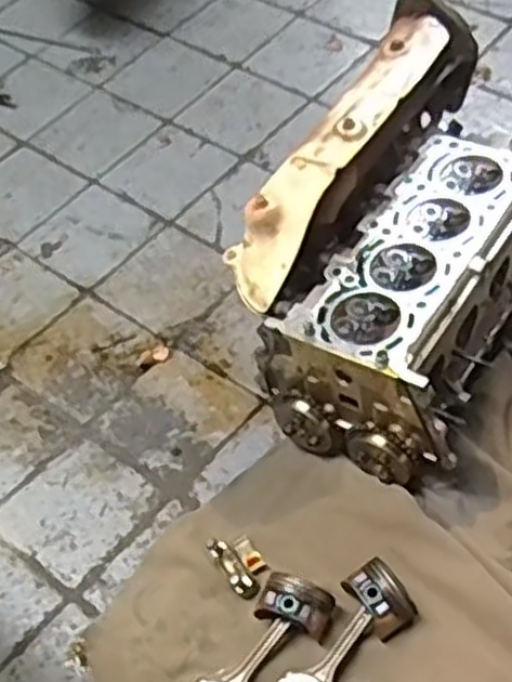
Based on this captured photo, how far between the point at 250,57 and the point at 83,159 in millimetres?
293

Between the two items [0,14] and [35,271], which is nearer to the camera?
[35,271]

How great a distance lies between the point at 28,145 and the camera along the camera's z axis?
4.172 feet

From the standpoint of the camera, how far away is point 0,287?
111.7 cm

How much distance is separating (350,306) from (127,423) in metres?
0.309

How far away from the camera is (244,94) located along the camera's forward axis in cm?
128.7

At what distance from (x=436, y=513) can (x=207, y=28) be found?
2.890 feet

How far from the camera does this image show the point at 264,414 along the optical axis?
94.3 centimetres

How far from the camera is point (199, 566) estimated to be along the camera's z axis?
828 millimetres

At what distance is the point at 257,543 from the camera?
0.840m

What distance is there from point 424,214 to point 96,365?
0.423 meters

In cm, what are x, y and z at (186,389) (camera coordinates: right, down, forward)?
(-7.9, 6.1, 98.5)

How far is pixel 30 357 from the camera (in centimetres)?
104.4

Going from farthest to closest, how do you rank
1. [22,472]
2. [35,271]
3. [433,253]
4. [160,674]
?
[35,271] > [22,472] > [433,253] > [160,674]

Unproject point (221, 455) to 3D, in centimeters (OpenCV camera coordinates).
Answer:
(-3.8, 13.0, 92.1)

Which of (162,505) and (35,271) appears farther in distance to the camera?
(35,271)

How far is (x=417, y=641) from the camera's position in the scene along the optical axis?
730 mm

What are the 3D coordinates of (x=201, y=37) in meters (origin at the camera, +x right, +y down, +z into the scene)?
(-0.071, -0.435, 1.368)

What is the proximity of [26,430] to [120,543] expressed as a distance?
7.52 inches

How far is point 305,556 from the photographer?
81.3cm

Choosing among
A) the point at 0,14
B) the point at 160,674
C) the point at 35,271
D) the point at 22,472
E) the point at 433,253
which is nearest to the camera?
the point at 160,674

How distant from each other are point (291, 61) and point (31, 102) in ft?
1.240

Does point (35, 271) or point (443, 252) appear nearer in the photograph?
point (443, 252)
